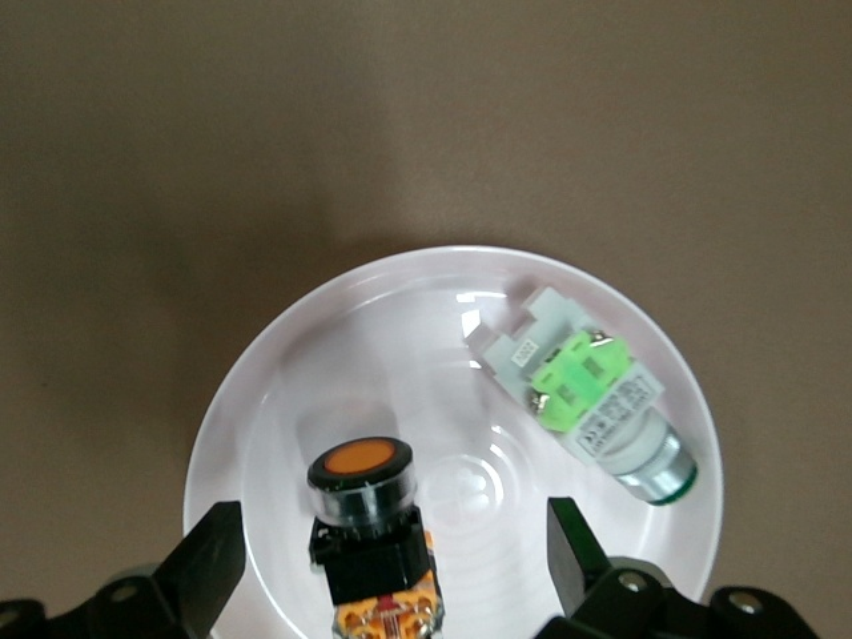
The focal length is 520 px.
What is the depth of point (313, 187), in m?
0.173
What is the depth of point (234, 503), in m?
0.146
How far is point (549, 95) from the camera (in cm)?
17.8
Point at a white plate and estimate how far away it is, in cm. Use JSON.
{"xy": [368, 358], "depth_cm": 17.9}
